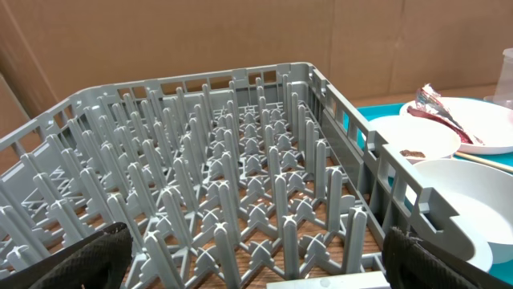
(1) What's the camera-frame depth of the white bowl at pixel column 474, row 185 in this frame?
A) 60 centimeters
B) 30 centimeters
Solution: B)
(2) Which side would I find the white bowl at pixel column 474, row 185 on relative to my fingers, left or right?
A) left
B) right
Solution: B)
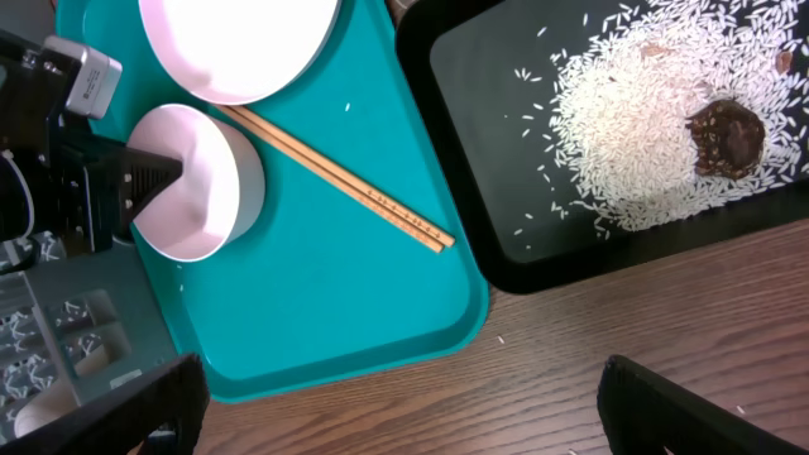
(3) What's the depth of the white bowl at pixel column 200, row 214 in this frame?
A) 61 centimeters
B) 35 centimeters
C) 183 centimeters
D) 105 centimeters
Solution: B)
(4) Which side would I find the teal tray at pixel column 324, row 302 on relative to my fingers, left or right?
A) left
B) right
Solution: A)
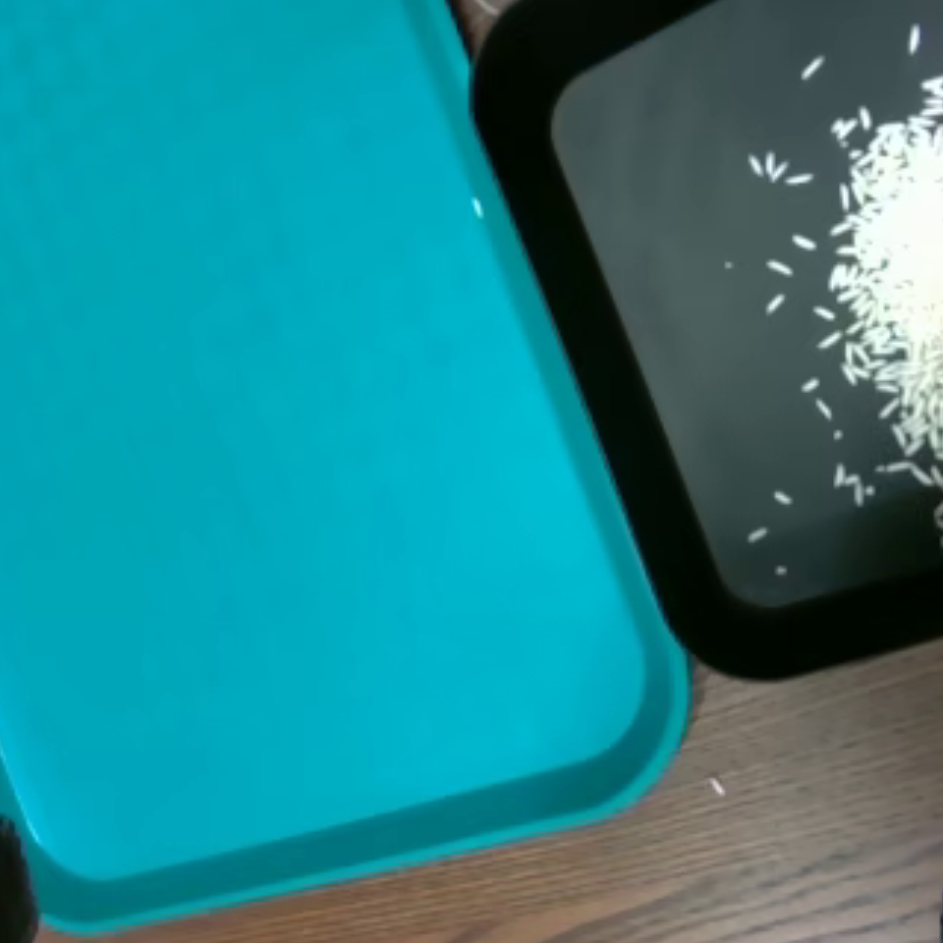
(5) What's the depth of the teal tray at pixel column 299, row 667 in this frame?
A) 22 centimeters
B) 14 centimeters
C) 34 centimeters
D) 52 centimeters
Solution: C)
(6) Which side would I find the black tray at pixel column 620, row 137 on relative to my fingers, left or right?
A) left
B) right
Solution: B)
